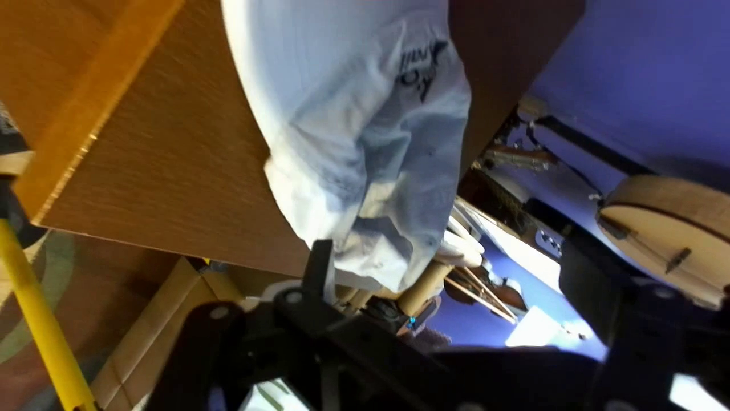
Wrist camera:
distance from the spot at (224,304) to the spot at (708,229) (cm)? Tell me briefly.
About 61.6 cm.

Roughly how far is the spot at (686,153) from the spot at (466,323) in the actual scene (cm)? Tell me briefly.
~264.3 cm

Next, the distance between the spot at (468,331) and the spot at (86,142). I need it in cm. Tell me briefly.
roughly 308.3 cm

